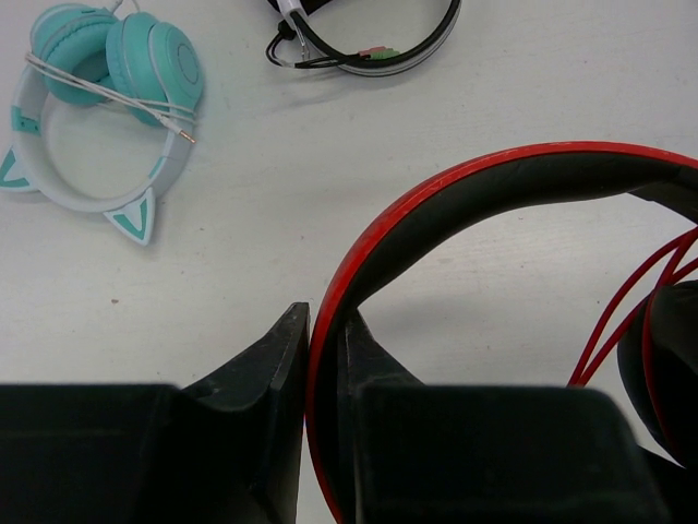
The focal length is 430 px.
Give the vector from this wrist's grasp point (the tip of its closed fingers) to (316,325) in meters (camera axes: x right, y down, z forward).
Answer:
(-0.001, -0.001, -0.033)

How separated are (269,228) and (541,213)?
0.231 metres

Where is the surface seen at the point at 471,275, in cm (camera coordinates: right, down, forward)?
(10.8, 0.8, 35.4)

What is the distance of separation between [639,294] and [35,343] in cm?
53.0

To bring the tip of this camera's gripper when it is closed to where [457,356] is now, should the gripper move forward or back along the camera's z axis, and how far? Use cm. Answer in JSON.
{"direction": "forward", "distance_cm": 19.8}

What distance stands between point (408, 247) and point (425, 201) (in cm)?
1.5

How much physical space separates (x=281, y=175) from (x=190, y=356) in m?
0.181

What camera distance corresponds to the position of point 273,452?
7.2 cm

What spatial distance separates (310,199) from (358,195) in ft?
0.140

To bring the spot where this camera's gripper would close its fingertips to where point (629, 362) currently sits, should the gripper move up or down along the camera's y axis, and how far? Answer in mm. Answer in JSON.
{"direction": "down", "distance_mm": 20}

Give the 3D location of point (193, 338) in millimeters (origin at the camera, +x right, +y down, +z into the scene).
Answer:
(-131, 65, 380)

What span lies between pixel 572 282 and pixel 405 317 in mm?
137

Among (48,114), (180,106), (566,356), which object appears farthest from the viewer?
(48,114)

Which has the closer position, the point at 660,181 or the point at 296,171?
the point at 660,181

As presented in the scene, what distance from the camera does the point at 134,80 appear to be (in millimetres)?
342

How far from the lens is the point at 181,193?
0.398 m

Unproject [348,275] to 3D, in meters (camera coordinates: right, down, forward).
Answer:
(0.002, 0.003, 0.117)

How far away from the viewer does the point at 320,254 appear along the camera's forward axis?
0.374 meters

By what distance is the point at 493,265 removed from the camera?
1.158 ft

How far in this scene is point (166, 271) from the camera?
391mm

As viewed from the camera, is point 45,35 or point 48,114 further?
point 48,114

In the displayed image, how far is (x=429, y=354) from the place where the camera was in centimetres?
35.1

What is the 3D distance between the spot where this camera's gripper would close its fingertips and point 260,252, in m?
0.243

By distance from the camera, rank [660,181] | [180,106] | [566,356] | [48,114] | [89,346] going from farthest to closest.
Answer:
[48,114] > [89,346] > [180,106] > [566,356] > [660,181]

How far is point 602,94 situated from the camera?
0.357 meters

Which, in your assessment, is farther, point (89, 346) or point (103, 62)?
point (89, 346)

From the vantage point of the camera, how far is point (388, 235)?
0.121 m
